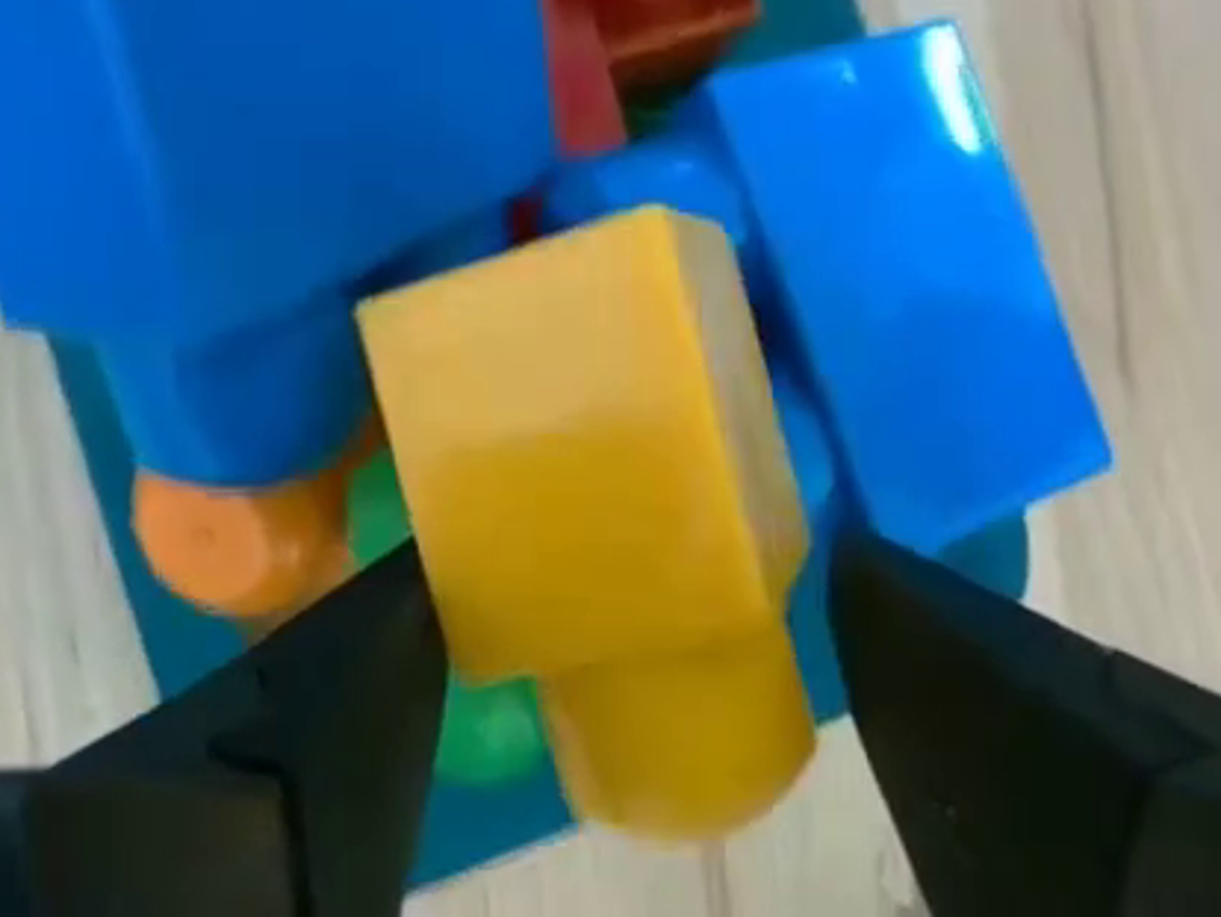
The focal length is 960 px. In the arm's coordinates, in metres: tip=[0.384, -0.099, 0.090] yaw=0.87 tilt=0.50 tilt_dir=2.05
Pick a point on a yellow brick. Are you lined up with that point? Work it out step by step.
Yellow brick: at (582, 493)
Going straight down, the gripper lands at: (632, 562)
Offset right in the image ≈ -0.012 m
Offset up in the image ≈ 0.008 m
Image right, in the arm's axes = (cos(yaw), sin(yaw)) = (cos(0.87), sin(0.87)) = (0.645, 0.764)
Image up, in the arm's axes = (-sin(yaw), cos(yaw)) = (-0.764, 0.645)
Move = offset right × image right + offset up × image up = -0.012 × (0.645, 0.764) + 0.008 × (-0.764, 0.645) = (-0.014, -0.004) m
New position = tip + move = (0.384, -0.099) + (-0.014, -0.004) = (0.370, -0.103) m
Distance to move = √((-0.014)² + (-0.004)²) = 0.015 m
Lined up (within 0.02 m)? 0.015 < 0.02, so yes
